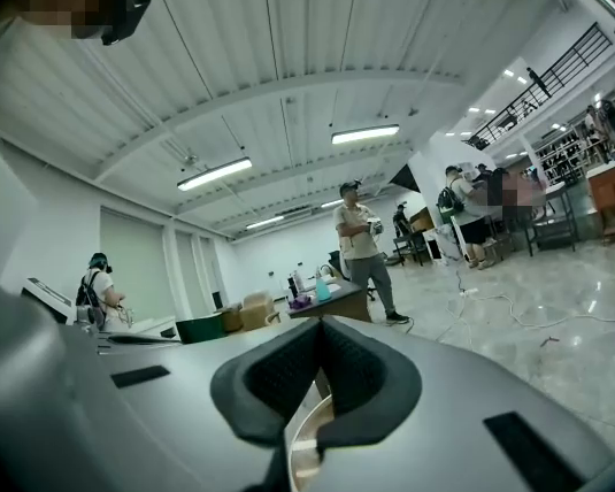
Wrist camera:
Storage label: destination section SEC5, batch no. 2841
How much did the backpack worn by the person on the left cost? The photo can't tell me what it cost.
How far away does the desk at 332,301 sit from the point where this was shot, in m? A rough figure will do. 1.0 meters
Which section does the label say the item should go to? Section SEC5
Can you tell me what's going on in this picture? A dark gripper is in the foreground of a large white room with a shiny floor, where several people are standing around desks and equipment under ceiling lights.
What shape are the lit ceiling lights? They are long, narrow rectangles.
